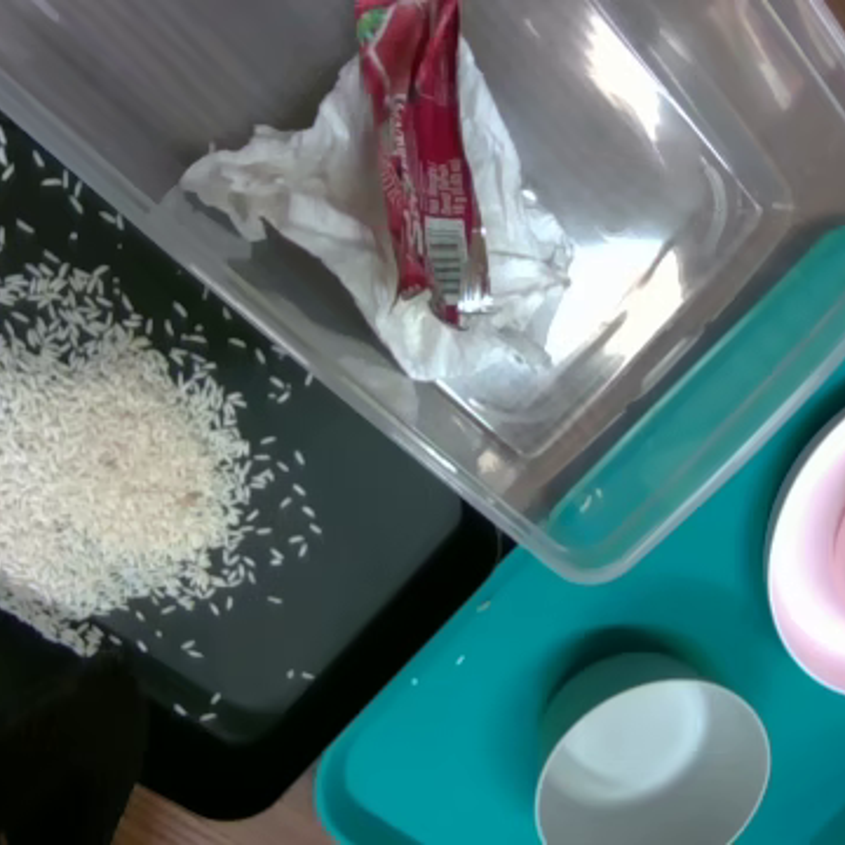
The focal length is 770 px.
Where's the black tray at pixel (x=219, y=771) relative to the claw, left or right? Left
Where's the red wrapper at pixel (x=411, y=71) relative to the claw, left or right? Left
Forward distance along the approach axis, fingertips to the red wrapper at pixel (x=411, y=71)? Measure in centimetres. 22.4 centimetres
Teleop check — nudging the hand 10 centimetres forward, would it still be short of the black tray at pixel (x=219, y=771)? Yep
